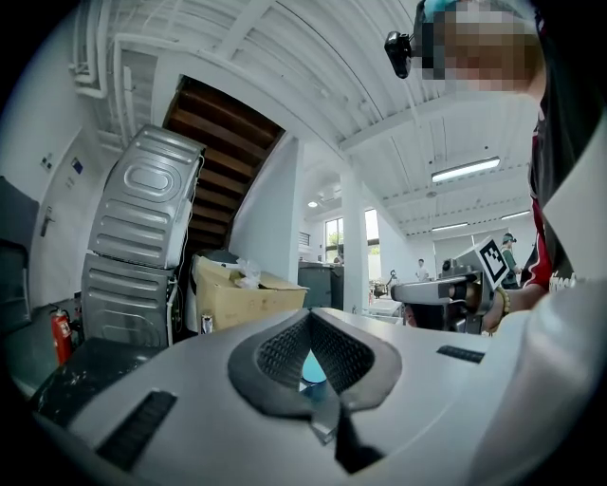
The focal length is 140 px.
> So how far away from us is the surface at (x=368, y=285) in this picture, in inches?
Its depth is about 63.4 inches.
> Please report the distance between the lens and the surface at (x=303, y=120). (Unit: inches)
Somewhere near 48.3 inches.
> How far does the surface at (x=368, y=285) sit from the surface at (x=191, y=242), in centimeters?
I'd say 280.6 centimeters.
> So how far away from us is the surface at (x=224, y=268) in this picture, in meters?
Around 1.034 meters.
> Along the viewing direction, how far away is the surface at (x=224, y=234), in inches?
90.3 inches.
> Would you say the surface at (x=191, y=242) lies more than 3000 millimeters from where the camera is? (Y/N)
N
